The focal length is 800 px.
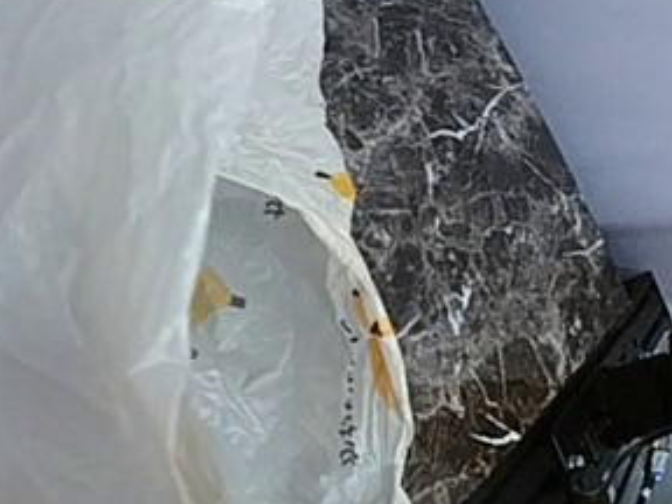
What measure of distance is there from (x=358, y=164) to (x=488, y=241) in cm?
13.8

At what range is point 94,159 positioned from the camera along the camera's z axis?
0.132 m

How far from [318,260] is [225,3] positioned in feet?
0.647

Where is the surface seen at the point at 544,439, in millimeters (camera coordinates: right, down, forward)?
(158, 139, 576)

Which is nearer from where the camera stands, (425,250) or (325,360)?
(325,360)

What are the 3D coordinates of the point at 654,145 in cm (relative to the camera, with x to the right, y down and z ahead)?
(32.6, -10.1, 76.8)

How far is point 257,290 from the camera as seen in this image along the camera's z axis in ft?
1.183

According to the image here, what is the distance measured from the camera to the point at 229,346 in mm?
360

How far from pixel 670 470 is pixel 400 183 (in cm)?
41.2

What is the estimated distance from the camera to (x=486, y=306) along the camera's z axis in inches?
22.72

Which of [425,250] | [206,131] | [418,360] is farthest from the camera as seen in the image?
[425,250]

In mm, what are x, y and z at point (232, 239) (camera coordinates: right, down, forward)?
(-46, -6, 353)

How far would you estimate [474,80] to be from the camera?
2.228 feet

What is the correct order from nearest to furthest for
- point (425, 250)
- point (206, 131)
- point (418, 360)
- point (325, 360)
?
1. point (206, 131)
2. point (325, 360)
3. point (418, 360)
4. point (425, 250)

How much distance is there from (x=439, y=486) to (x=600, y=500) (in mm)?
191

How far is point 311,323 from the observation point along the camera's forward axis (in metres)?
0.348

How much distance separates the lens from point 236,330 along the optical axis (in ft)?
1.189

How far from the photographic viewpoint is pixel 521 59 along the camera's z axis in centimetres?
82.4

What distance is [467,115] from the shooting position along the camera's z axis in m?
0.648

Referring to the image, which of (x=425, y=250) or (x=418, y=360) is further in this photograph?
(x=425, y=250)

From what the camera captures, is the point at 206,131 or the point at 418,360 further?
the point at 418,360

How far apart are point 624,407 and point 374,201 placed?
0.882 ft

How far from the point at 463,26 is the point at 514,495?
40.6 cm
